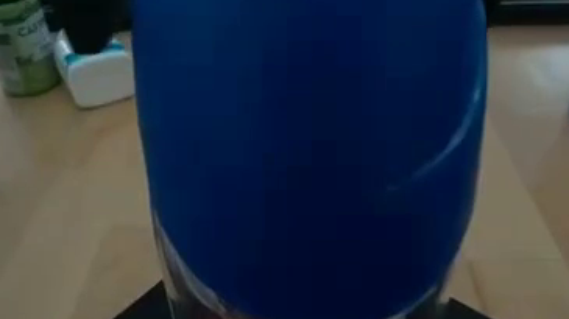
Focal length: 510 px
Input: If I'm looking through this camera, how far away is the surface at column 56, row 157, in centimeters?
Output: 33 centimeters
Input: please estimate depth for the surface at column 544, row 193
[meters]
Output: 0.30 meters
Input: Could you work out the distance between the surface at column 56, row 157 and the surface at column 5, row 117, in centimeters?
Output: 8 centimeters
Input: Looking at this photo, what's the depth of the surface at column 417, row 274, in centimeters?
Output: 6 centimeters
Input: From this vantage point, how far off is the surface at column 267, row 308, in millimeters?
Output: 59 millimeters
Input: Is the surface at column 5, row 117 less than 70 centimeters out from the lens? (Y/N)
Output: Y
